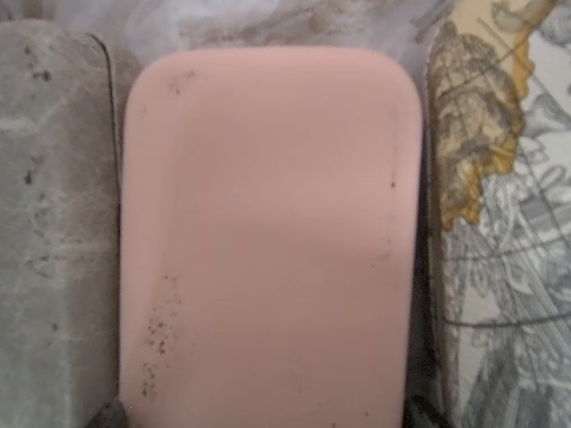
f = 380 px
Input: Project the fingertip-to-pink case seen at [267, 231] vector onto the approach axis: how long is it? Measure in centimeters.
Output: 1.0 cm
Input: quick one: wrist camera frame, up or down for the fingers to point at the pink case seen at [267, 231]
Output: up
